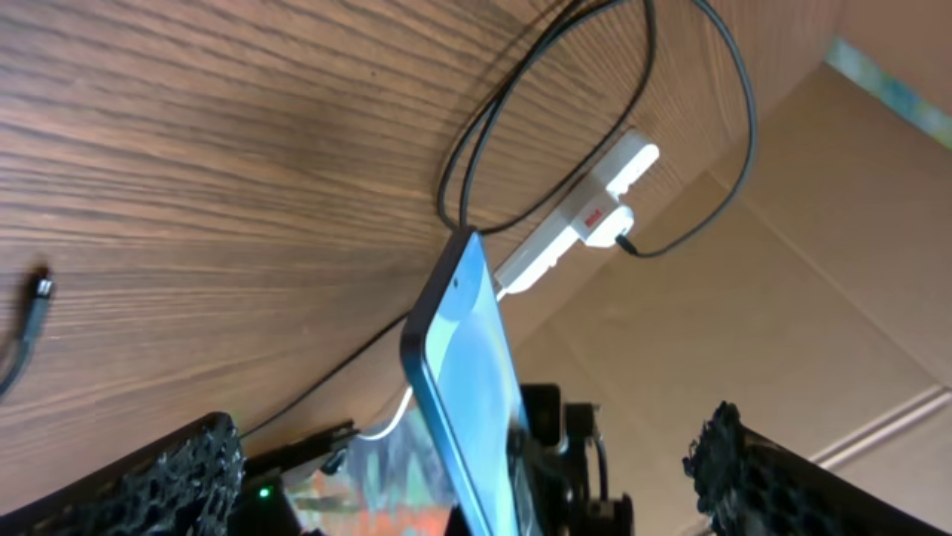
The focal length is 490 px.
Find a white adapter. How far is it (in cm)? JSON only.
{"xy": [589, 218], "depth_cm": 44.9}
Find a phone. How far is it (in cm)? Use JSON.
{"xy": [454, 344], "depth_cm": 15.9}
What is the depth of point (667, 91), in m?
0.429
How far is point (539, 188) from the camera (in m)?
0.420
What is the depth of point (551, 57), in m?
0.284
